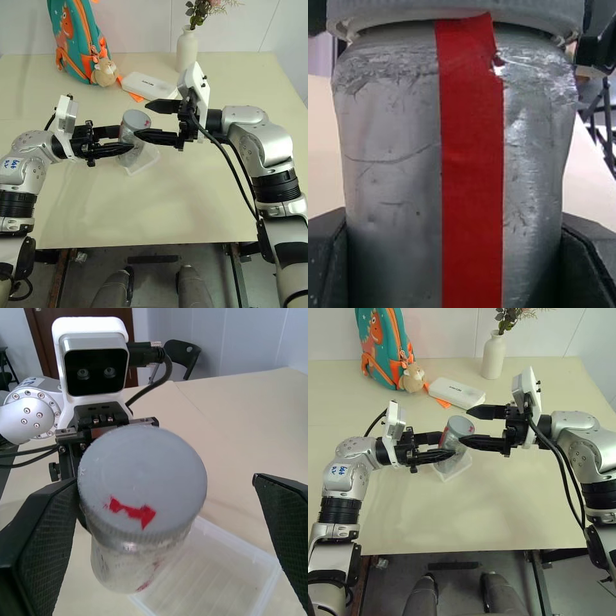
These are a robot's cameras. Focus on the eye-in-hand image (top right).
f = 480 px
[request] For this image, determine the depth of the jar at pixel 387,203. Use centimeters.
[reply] 7.6 cm
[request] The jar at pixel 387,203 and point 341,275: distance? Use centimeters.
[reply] 1.4 cm
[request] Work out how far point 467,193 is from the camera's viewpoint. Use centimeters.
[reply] 7.3 cm
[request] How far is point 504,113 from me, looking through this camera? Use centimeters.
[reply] 7.5 cm
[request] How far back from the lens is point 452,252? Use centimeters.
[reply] 7.3 cm
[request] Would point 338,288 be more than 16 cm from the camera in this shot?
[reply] no
